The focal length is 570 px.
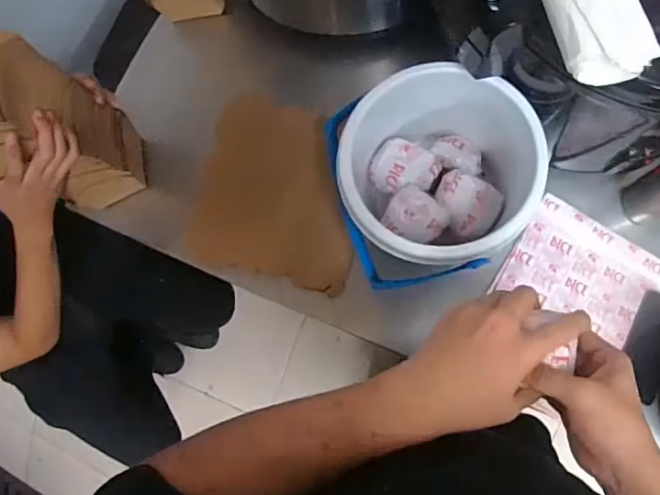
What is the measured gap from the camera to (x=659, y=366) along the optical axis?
2.399ft

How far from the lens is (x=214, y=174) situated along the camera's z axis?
0.808 meters

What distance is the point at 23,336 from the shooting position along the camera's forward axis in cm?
72.5

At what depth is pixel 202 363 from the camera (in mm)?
1563

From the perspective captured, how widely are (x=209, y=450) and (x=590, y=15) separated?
43.4 centimetres

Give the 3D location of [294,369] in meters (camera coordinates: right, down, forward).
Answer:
(-0.104, 0.329, 1.545)

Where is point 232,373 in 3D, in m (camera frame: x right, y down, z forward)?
(-0.286, 0.339, 1.568)

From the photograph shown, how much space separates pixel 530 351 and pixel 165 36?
0.773m

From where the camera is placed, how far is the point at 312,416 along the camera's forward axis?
15.96 inches

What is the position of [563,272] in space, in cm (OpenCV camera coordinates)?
(33.3, 3.3, 76.1)

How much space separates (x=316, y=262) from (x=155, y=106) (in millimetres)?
369

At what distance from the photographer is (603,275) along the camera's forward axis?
75.0 centimetres

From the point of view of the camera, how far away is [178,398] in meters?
1.568

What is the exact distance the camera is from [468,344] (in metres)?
0.404

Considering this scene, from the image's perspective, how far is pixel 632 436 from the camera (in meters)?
0.367
